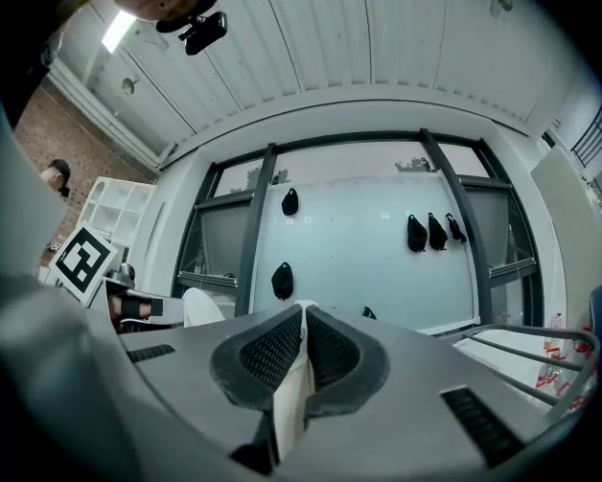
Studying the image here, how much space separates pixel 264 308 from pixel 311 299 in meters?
0.351

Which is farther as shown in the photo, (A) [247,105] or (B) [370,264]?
(A) [247,105]

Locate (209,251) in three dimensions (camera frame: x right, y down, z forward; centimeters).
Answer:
(-91.7, 11.3, 132.6)

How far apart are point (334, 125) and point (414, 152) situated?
0.845m

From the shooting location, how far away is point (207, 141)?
140.9 centimetres

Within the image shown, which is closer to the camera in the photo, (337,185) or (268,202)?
(337,185)

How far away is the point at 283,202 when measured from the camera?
1186 millimetres

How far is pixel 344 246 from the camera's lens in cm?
96.3

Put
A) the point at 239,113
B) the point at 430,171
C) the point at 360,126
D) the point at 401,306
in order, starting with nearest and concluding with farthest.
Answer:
the point at 401,306, the point at 430,171, the point at 360,126, the point at 239,113

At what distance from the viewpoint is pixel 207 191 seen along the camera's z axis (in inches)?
63.54

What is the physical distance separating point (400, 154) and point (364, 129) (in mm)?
437

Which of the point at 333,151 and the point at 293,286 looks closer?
the point at 293,286

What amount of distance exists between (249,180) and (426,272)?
1.794 metres

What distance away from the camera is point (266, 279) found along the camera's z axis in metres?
1.049

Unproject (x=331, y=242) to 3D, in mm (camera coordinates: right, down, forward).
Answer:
(210, 14, 999)

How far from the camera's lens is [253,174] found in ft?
4.956

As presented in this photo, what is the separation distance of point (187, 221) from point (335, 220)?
5.116ft

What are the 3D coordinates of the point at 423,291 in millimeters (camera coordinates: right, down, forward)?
(763, 329, 730)

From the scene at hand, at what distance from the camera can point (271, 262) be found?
1.080 meters

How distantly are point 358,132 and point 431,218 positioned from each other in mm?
1094

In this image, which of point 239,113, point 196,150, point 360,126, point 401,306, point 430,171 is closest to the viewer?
point 401,306

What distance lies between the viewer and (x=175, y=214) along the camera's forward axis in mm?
1249

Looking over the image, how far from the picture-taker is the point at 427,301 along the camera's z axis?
27.77 inches
